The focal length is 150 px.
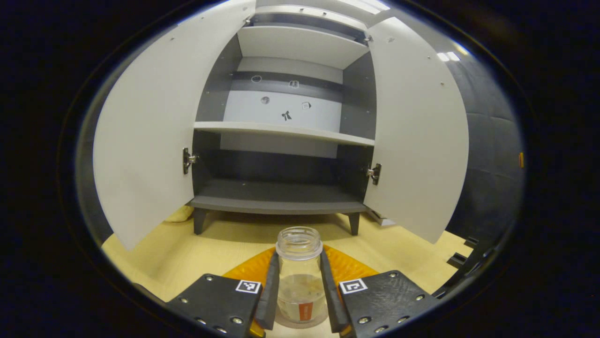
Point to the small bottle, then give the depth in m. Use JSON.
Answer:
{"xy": [300, 277], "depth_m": 0.094}

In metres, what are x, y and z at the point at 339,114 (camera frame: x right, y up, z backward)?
(0.185, 0.301, -0.637)

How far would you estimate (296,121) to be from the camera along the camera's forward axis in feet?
2.004

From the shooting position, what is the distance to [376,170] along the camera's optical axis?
14.09 inches

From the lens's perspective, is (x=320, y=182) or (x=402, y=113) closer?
(x=402, y=113)

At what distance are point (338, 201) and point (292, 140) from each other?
32.5 cm

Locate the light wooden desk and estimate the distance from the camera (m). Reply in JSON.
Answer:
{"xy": [187, 253], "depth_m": 0.243}

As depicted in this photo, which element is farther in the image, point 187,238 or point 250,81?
point 250,81

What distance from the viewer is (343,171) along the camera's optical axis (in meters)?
0.556

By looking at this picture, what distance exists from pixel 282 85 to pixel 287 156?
0.360 m

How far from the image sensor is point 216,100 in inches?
15.84

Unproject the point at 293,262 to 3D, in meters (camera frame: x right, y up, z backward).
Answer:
(-0.005, -0.083, -0.101)

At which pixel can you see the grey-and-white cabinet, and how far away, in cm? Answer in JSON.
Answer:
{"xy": [281, 131], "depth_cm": 31.1}

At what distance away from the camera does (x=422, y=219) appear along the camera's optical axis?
0.206m

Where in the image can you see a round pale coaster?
[300,323]

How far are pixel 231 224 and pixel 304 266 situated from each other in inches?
16.57

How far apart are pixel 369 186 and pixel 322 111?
433 millimetres

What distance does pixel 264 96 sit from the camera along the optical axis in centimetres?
55.3

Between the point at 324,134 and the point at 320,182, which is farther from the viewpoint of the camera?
the point at 320,182

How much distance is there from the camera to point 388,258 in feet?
1.045

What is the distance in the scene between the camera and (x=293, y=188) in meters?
0.518
